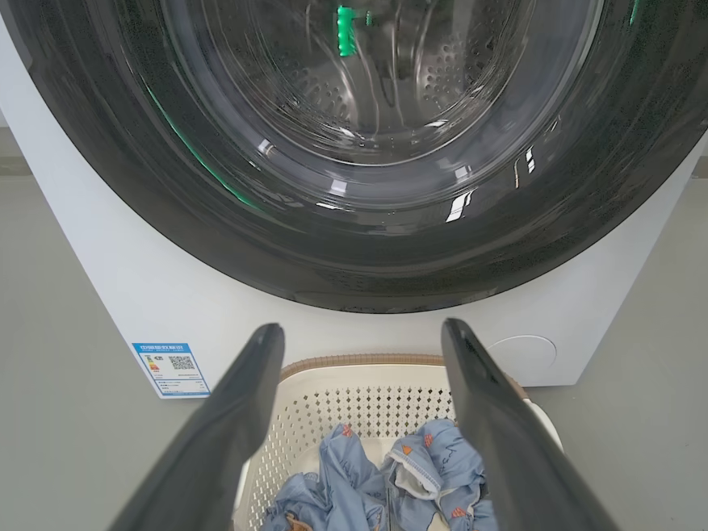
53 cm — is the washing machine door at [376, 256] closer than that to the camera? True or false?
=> true
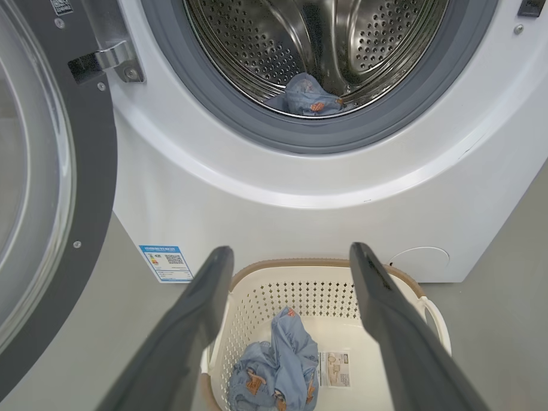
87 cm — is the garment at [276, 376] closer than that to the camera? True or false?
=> true
